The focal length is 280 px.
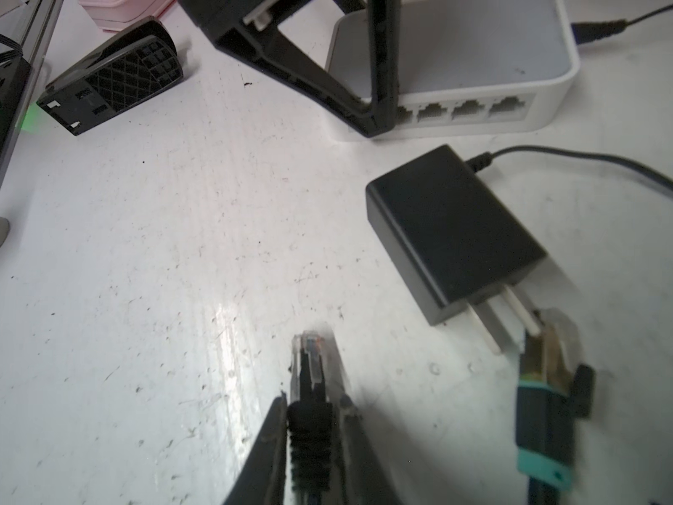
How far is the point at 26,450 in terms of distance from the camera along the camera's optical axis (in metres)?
0.114

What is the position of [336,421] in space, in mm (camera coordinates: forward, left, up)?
(89, 0, -49)

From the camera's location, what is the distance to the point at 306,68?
11.0cm

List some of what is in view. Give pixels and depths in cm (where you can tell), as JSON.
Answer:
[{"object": "clear plug", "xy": [312, 363]}, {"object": "black power adapter", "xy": [450, 232], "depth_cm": 9.4}, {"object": "teal-booted plug", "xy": [551, 363], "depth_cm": 8.8}, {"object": "switch", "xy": [476, 57], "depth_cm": 12.5}]

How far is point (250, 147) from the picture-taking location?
0.532 feet

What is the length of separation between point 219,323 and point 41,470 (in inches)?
3.64

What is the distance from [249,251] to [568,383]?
0.122 meters

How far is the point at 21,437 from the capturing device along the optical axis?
11.6 cm

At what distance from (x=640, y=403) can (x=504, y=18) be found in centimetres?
14.4

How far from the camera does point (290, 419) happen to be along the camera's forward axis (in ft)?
0.291

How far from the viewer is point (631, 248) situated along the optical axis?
10.8 cm

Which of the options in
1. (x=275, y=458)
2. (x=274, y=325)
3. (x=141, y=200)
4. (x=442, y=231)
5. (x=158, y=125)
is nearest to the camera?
(x=275, y=458)

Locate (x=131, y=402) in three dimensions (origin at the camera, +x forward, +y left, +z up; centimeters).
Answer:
(11.4, 8.8, -6.0)

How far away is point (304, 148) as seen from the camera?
0.154 metres

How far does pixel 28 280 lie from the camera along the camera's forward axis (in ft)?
0.505

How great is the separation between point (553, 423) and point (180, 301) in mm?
142

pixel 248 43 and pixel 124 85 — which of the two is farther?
pixel 124 85

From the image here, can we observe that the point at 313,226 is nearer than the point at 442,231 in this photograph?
No
